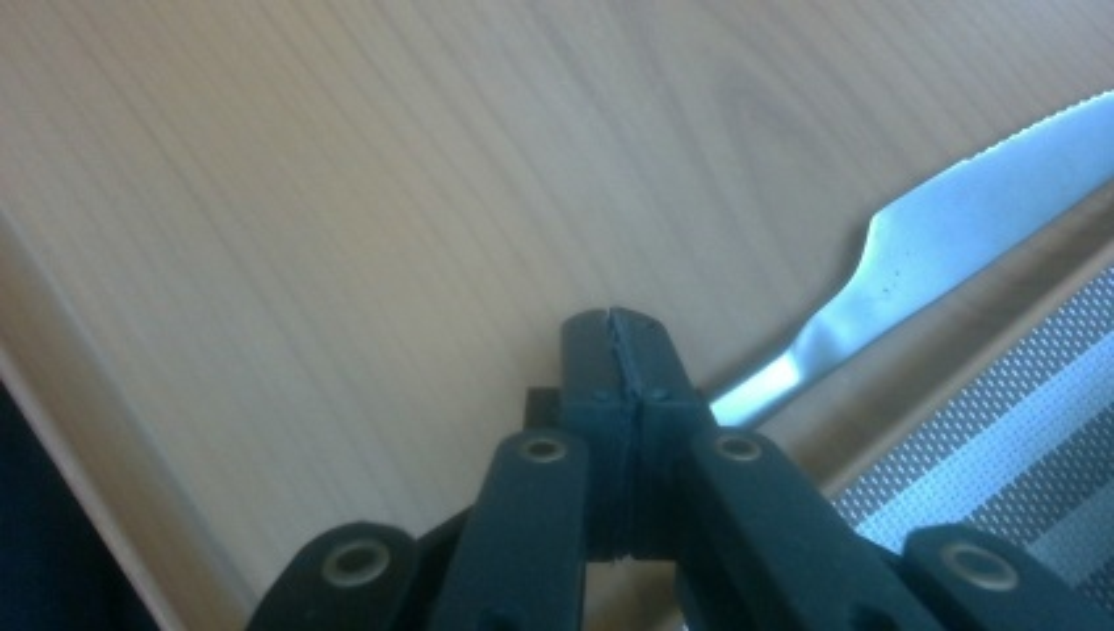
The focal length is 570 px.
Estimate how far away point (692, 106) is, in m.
0.12
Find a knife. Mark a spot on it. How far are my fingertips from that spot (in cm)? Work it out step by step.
Where the fingertips would meet: at (601, 348), depth ~ 11.2 cm
Knife: at (952, 224), depth ~ 12.3 cm
Forward = object depth - fingertip depth = 12.3 - 11.2 = 1.1 cm
Right of the fingertips ~ 7.7 cm
Down from the fingertips ~ -2.6 cm
Straight-line distance = sqrt(forward**2 + right**2 + down**2) = sqrt(1.1**2 + 7.7**2 + (-2.6)**2) = 8.2 cm
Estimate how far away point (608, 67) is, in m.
0.12
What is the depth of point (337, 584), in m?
0.05
